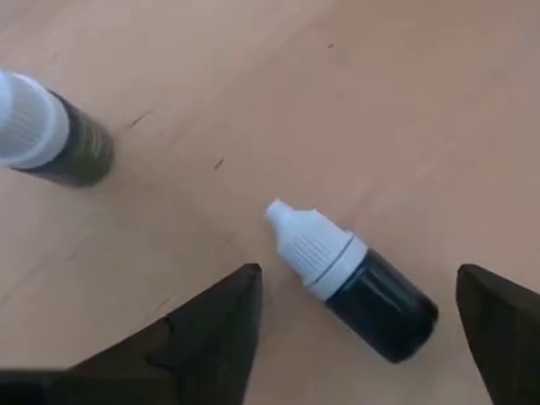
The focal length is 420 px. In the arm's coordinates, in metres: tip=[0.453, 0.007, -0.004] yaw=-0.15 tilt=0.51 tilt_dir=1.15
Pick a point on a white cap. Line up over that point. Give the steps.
White cap: at (319, 250)
Going straight down, the gripper lands at: (353, 286)
Error right in the image ~ -0.010 m
Error up in the image ~ 0.009 m
Image right, in the arm's axes = (cos(yaw), sin(yaw)) = (cos(-0.15), sin(-0.15)) = (0.989, -0.149)
Image up, in the arm's axes = (-sin(yaw), cos(yaw)) = (0.149, 0.989)
Move = error right * image right + error up * image up = -0.010 * (0.989, -0.149) + 0.009 * (0.149, 0.989) = (-0.009, 0.010) m
New position = tip + move = (0.453, 0.007) + (-0.009, 0.010) = (0.444, 0.017) m
Distance to move = sqrt((-0.009)**2 + 0.010**2) = 0.013 m
Lined up to begin with (within 0.02 m)? 0.013 < 0.02, so yes
